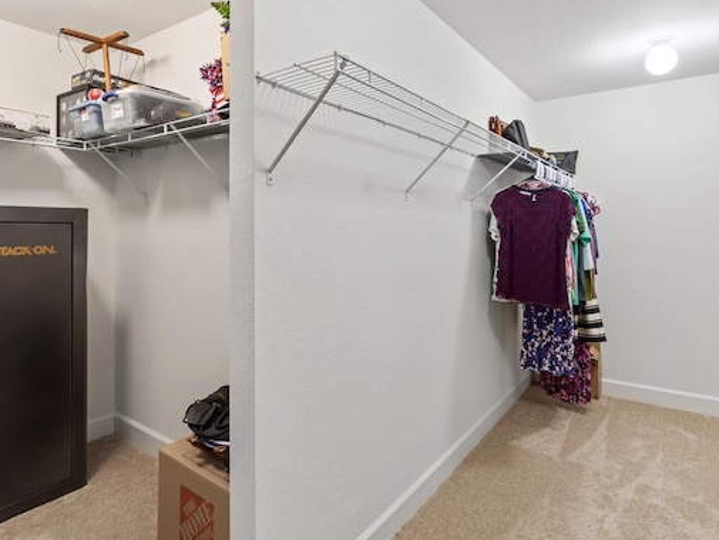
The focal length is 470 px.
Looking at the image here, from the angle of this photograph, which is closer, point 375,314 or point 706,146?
point 375,314

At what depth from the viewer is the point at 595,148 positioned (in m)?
3.68

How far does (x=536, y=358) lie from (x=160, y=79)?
9.08 feet

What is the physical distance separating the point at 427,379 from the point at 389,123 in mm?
1183

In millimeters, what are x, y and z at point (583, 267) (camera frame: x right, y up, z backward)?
(1301, 16, -2746)

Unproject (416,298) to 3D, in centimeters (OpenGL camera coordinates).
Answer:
(26, -13, -214)

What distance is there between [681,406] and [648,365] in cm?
34

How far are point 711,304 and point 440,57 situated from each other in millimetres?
2616

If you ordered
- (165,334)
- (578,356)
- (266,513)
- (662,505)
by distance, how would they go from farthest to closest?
(578,356) > (165,334) > (662,505) > (266,513)

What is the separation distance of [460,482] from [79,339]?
2.05 meters

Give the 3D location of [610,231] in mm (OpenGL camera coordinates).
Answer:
(1955, 299, -3683)

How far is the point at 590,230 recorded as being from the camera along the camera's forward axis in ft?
9.53

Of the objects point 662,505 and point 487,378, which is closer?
point 662,505

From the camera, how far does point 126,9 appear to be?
2311 millimetres

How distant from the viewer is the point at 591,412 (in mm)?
3333

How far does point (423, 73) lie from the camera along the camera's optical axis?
7.20 ft

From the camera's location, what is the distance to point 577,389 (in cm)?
328

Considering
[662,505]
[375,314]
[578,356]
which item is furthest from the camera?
[578,356]

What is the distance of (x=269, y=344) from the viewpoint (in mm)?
1410

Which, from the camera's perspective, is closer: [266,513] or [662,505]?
[266,513]

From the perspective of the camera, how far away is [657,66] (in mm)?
2672

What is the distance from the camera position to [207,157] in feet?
7.75

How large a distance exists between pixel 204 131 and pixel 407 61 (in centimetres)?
98
